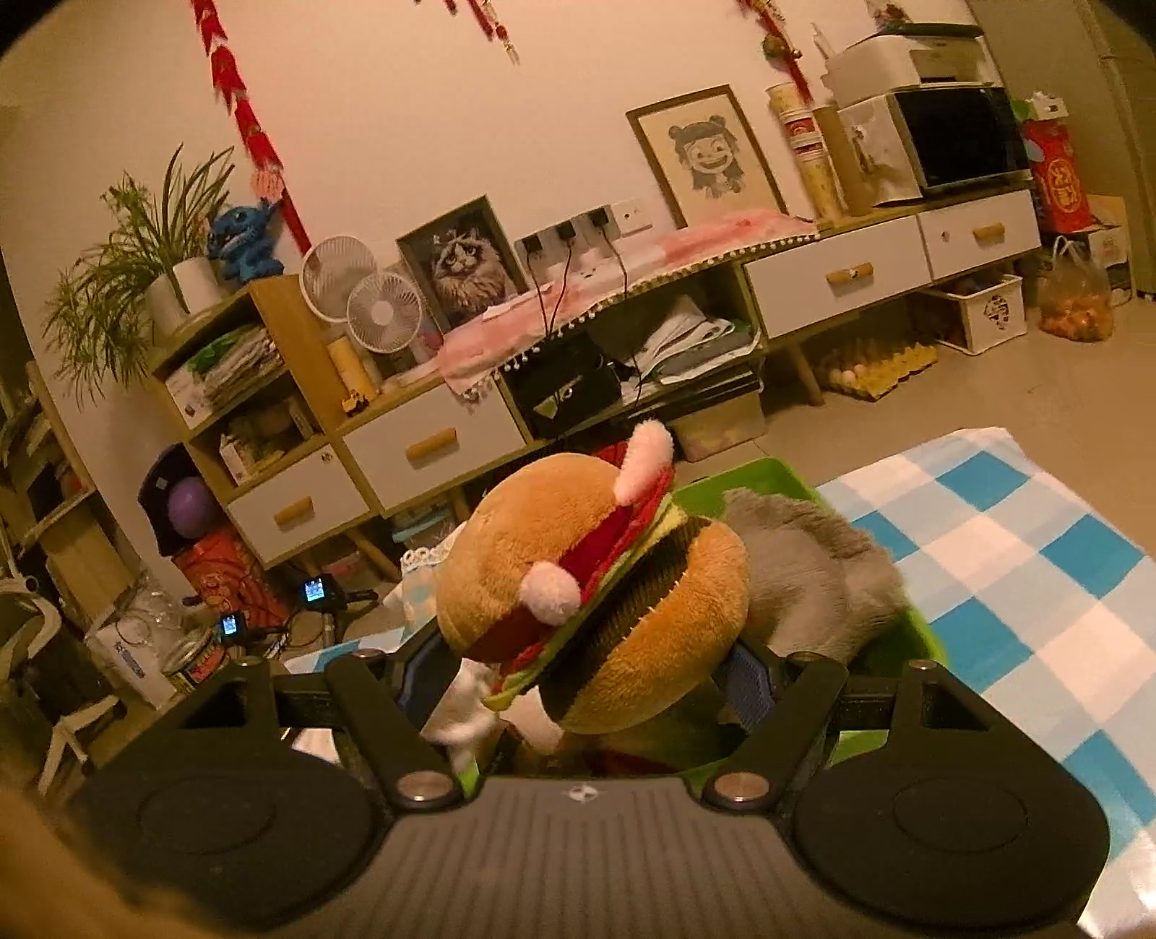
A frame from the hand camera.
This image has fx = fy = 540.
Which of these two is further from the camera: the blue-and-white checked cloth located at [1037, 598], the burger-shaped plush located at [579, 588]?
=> blue-and-white checked cloth
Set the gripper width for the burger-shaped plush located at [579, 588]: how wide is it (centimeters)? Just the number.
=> 5.6
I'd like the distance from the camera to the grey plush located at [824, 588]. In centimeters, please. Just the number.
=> 18.6
